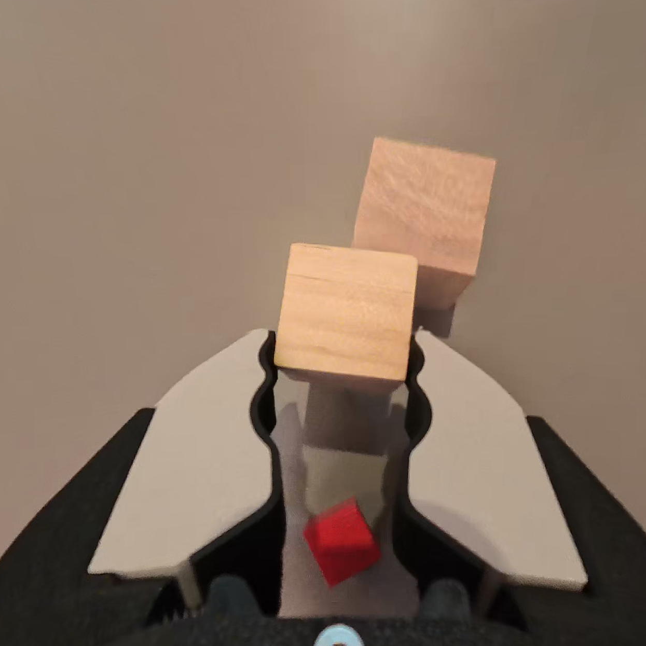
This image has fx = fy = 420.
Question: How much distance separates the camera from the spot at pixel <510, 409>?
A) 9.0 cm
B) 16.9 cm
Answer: A

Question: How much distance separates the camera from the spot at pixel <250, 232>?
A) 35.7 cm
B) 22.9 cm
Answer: B

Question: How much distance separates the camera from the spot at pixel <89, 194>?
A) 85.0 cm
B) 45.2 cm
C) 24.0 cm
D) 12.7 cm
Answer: C

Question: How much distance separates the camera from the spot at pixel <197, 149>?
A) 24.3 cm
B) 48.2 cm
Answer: A

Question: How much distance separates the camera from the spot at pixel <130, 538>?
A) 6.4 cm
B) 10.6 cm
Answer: A

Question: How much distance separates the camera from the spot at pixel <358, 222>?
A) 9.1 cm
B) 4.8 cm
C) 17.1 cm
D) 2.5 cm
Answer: C

